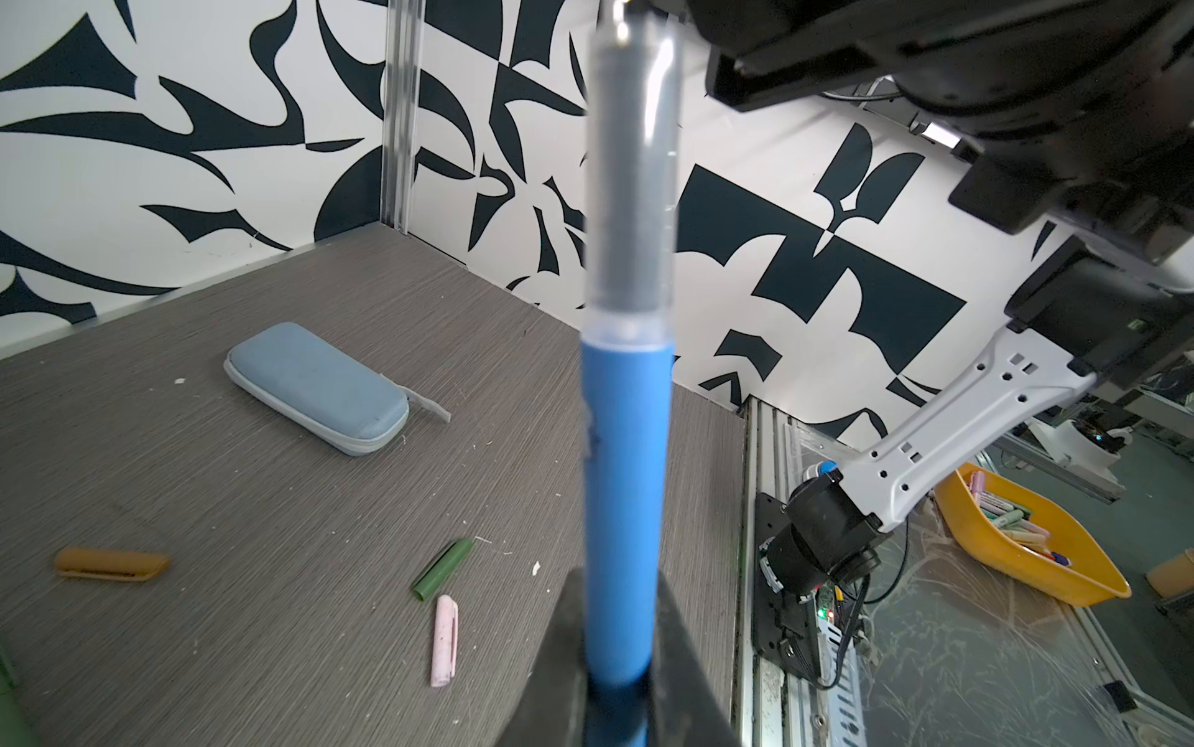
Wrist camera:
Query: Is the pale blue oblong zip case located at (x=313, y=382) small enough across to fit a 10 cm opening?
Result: yes
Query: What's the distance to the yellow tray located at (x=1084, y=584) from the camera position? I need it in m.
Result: Somewhere near 0.607 m.
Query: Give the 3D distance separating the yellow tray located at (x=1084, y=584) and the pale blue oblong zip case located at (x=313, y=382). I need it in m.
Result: roughly 1.047 m
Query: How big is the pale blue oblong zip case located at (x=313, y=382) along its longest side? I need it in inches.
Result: Around 7.0 in long.
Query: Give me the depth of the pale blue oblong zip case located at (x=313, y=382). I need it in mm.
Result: Looks like 411 mm.
